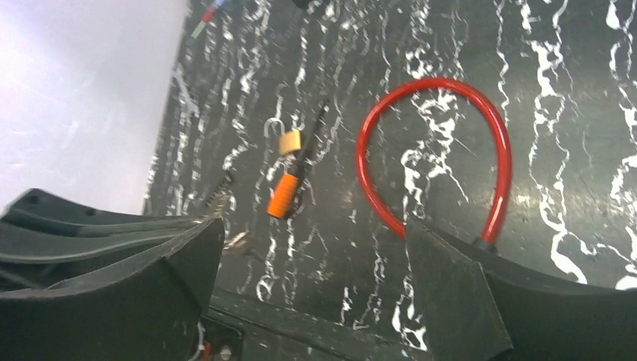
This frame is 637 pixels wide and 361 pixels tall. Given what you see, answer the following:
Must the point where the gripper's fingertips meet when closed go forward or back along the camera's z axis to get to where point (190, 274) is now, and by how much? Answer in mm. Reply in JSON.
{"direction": "back", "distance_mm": 39}

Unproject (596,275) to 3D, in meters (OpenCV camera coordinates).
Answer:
(0.234, 0.077, 0.271)

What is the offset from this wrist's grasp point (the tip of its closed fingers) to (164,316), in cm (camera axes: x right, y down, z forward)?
(-3.6, 2.0, -5.8)

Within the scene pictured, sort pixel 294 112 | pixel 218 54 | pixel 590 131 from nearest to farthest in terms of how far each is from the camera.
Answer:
pixel 590 131 → pixel 294 112 → pixel 218 54

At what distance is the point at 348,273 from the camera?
39.7 cm

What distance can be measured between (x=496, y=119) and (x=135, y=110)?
727mm

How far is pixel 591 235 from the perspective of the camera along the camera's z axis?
0.278m

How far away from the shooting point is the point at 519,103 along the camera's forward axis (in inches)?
13.05

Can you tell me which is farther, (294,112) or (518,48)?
(294,112)

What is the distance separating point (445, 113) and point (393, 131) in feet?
0.208

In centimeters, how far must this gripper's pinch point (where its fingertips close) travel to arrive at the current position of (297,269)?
30.7

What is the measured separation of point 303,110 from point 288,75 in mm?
77

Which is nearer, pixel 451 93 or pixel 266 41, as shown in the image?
pixel 451 93

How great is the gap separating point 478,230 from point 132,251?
0.304m

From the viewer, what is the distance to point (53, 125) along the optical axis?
60.9 centimetres

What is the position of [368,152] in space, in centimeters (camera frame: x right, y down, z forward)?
(6.3, -4.0, 41.7)

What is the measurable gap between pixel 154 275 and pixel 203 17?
0.762 m

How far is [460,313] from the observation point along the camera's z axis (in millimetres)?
94

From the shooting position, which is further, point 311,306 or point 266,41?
point 266,41

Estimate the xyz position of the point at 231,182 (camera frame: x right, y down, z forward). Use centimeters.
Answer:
(-14.7, -0.3, 54.9)

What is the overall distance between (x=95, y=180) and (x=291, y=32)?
19.77 inches

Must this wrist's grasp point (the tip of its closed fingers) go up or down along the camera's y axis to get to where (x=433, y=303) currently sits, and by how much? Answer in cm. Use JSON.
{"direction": "down", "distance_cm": 2.5}

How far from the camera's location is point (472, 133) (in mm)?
351

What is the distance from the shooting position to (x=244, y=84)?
1.919ft

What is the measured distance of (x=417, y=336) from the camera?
1.113ft

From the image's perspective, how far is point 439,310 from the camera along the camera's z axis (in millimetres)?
109

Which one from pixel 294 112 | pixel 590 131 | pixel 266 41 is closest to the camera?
pixel 590 131
